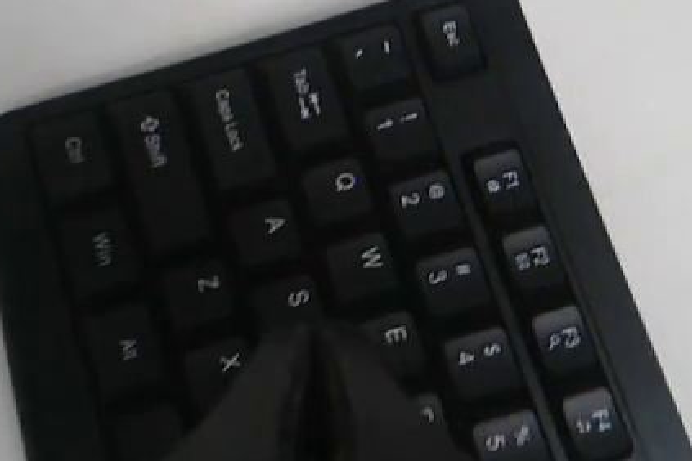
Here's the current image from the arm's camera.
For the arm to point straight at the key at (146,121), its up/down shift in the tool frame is 1 in up.
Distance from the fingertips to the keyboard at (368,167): 3 in.
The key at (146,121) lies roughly 4 in from the fingertips.
